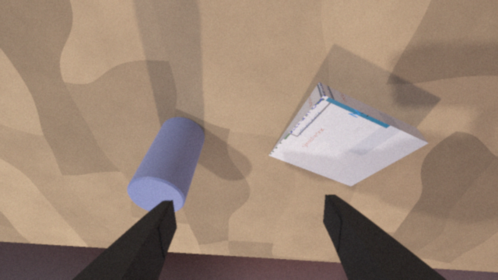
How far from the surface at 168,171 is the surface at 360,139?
5.3 inches.
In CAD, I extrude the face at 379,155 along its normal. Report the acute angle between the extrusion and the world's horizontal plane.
77°.
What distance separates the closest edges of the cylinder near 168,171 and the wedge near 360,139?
2.2 inches.
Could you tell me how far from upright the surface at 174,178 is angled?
0°.
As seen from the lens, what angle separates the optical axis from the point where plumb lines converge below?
39°.
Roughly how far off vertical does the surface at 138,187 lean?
90°.
